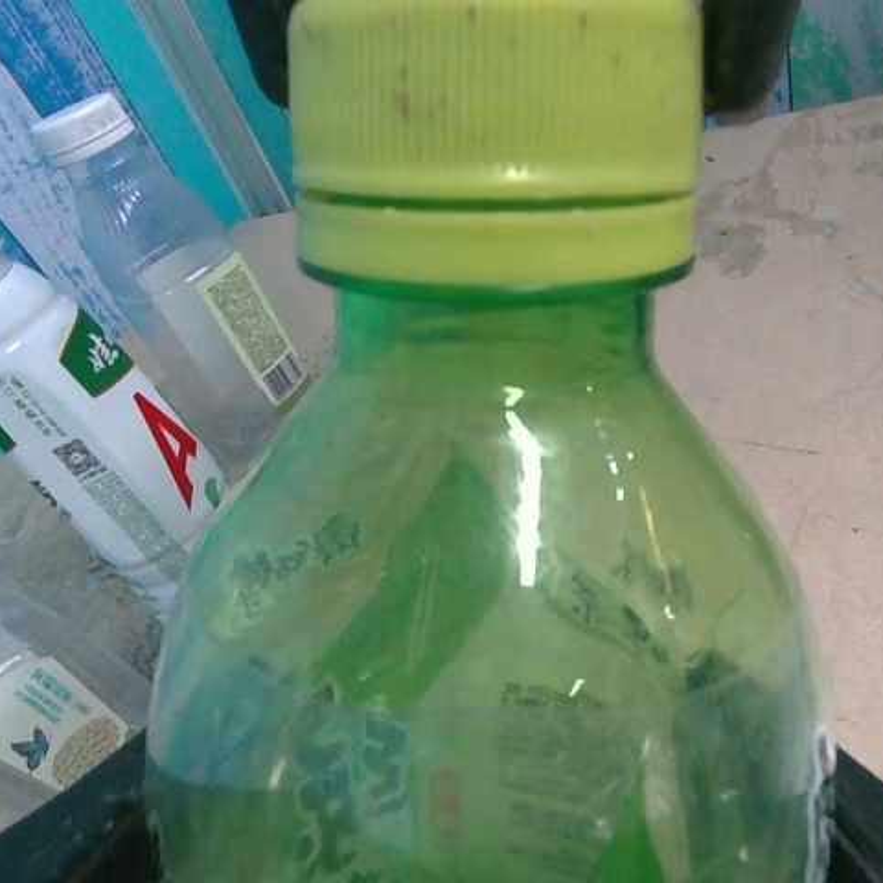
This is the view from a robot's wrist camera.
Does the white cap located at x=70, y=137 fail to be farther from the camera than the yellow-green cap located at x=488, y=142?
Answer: no
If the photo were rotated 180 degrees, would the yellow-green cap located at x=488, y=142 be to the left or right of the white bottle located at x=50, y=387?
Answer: left
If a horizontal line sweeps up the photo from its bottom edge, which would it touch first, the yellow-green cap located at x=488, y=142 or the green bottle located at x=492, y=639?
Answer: the green bottle
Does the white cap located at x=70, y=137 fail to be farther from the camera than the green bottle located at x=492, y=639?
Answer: no
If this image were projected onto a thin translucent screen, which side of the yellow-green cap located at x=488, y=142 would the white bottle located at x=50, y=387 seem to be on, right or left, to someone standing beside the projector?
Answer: left
